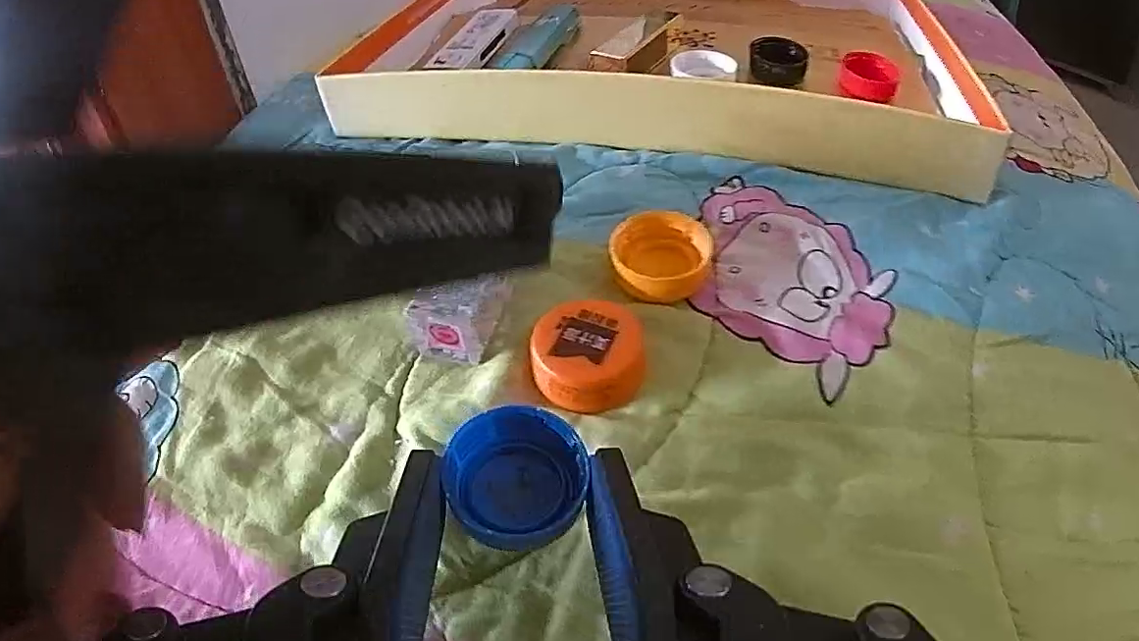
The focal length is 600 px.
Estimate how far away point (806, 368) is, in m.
0.15
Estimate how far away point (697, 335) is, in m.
0.17
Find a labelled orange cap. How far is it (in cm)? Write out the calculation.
Location: (587, 345)
Edge pixels: (530, 356), (645, 356)
Size in pixels = 645 - 530 = 115 px
Actual size ≈ 2.9 cm
Depth = focal length · actual size / size in pixels = 600 · 2.9 / 115 = 15.1 cm
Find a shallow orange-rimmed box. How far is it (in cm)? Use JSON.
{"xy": [953, 154], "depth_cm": 17.9}
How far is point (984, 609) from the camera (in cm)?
9.5
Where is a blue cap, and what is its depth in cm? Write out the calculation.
Location: (516, 468)
Edge pixels: (485, 412), (549, 541)
Size in pixels = √((549 - 485)² + (541 - 412)²) = 144 px
Actual size ≈ 3.0 cm
Depth = focal length · actual size / size in pixels = 600 · 3.0 / 144 = 12.5 cm
